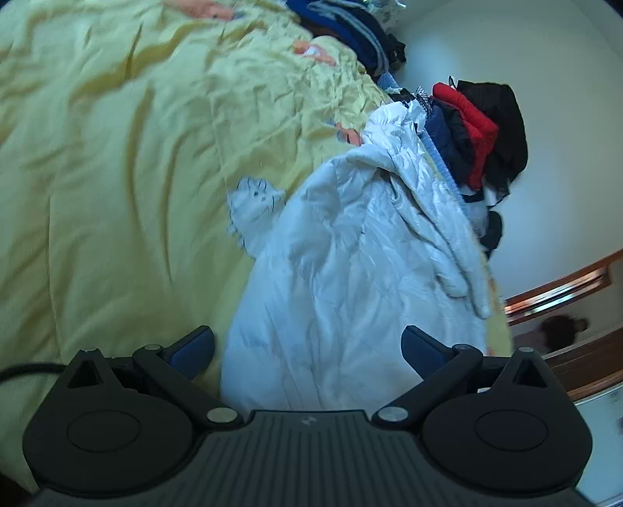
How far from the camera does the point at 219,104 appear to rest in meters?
0.21

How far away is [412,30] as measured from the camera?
2.02 metres

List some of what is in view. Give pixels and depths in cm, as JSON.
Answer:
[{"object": "large white padded coat", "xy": [343, 273], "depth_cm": 21.9}, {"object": "yellow bedsheet", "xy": [117, 176], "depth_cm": 13.1}, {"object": "small white garment", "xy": [255, 207], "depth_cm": 20.5}]

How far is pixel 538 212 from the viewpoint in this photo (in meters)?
1.77

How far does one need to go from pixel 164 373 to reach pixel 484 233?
2.16 m

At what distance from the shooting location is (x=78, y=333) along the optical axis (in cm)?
9.7

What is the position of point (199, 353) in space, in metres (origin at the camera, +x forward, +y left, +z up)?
(0.116, 0.047, -0.040)

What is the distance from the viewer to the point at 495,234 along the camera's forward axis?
1.94m

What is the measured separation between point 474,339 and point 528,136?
2183 mm

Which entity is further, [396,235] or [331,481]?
[396,235]

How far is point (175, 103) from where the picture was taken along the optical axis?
0.572 feet

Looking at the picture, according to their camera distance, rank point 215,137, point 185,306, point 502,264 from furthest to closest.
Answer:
point 502,264 > point 215,137 > point 185,306

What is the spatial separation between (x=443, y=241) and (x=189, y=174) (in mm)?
357

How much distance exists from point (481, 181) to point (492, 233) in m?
0.47

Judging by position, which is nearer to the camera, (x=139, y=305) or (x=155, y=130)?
(x=139, y=305)

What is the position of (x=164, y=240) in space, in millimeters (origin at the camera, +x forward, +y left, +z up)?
(146, 79, 11)

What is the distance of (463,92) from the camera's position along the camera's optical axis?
1.53 m

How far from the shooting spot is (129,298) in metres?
0.12
